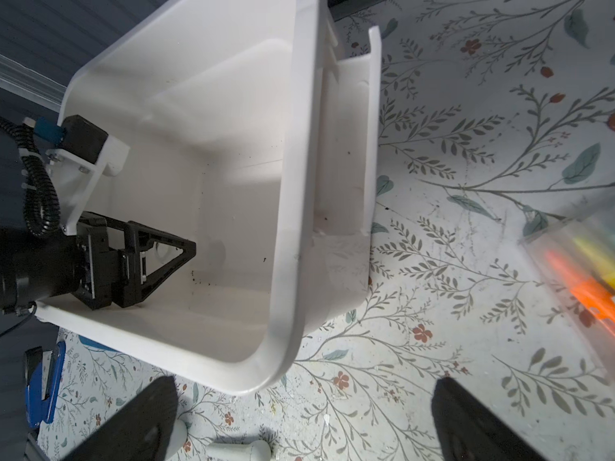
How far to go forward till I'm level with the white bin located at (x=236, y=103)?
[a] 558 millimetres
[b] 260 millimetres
b
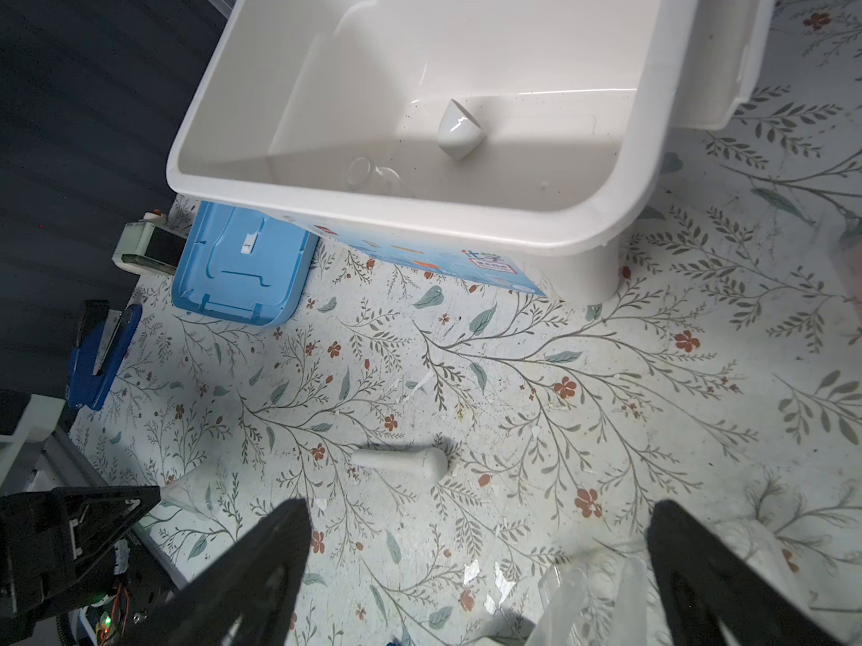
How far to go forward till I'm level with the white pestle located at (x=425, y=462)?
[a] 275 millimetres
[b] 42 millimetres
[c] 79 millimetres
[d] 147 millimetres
d
